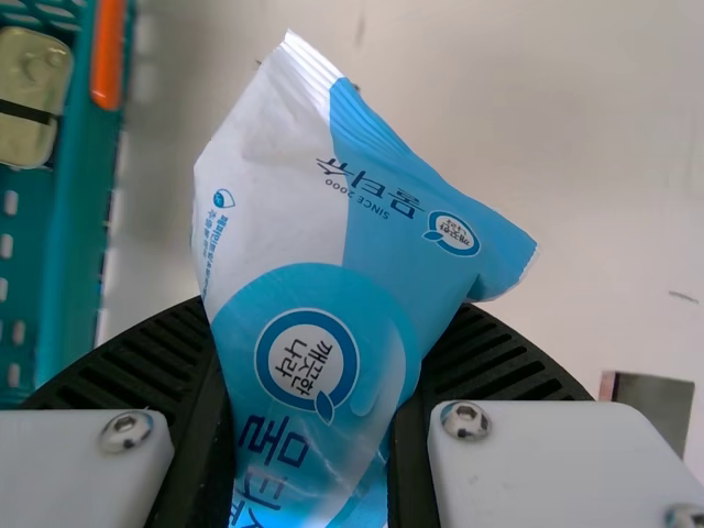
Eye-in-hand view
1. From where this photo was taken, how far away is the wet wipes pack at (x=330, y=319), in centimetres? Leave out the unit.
8.4
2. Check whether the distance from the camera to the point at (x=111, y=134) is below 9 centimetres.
No
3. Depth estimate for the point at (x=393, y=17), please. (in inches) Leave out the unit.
10.3
